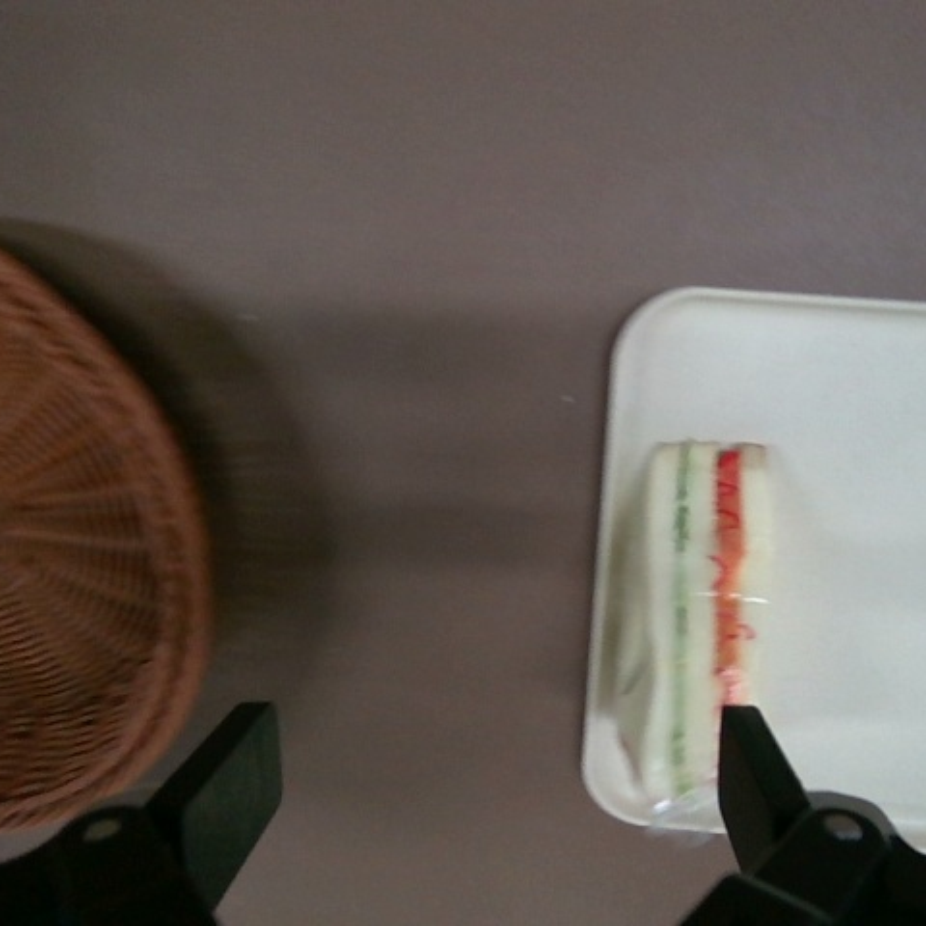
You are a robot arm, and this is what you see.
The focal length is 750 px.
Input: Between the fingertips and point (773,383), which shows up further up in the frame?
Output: point (773,383)
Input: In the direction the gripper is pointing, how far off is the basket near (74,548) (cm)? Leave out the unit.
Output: 19.6
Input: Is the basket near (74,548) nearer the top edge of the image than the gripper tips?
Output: yes
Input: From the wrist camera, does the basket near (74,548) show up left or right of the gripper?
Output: left
